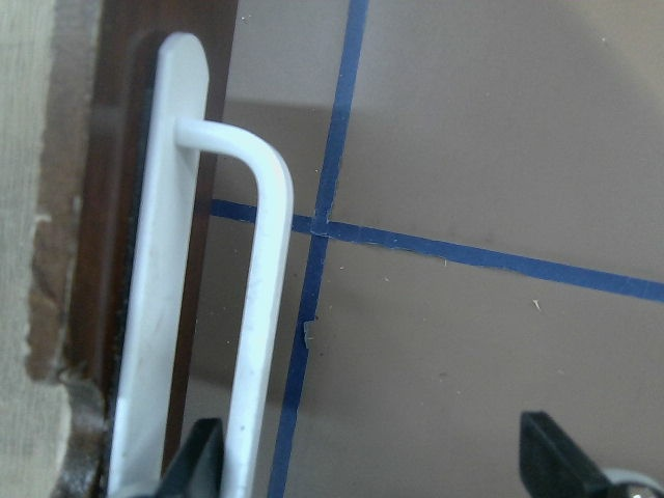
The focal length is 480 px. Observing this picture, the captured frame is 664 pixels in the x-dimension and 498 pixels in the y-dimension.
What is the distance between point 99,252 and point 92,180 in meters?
0.02

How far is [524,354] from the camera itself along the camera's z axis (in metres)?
0.26

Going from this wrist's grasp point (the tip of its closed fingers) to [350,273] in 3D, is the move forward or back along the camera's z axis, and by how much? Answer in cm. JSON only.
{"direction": "forward", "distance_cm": 11.1}

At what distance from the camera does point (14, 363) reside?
119 mm

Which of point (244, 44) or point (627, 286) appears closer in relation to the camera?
point (627, 286)

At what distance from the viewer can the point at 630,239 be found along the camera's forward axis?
9.74 inches

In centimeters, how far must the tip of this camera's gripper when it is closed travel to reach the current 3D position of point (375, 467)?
13.4

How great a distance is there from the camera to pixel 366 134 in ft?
0.87

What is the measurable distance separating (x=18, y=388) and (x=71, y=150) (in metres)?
0.06

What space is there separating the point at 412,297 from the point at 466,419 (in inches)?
2.91

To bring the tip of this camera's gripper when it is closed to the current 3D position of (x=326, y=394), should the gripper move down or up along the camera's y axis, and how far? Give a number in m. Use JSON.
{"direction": "down", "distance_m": 0.025}

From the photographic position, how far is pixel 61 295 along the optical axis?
109 mm

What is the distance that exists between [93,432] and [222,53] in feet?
0.40

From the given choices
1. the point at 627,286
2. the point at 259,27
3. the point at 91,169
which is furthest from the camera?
the point at 259,27

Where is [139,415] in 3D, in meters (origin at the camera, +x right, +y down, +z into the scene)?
(-0.050, 0.043, 0.125)

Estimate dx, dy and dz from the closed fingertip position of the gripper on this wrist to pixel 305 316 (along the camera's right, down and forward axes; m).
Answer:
(-0.028, -0.020, 0.116)

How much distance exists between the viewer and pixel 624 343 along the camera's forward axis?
0.25 meters

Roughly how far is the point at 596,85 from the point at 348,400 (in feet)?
0.70

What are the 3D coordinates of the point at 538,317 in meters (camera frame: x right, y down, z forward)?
(0.110, 0.036, 0.257)

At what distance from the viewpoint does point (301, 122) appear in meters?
0.27

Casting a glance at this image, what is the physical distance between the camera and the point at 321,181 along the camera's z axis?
270mm

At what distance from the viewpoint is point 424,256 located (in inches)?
10.40

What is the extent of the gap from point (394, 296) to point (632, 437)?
145 millimetres

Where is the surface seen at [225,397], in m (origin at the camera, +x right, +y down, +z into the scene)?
(-0.064, 0.088, 0.288)

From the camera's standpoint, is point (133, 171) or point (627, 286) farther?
point (627, 286)

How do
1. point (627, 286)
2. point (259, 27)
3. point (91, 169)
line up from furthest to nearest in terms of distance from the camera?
point (259, 27)
point (627, 286)
point (91, 169)

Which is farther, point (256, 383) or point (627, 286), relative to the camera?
point (627, 286)
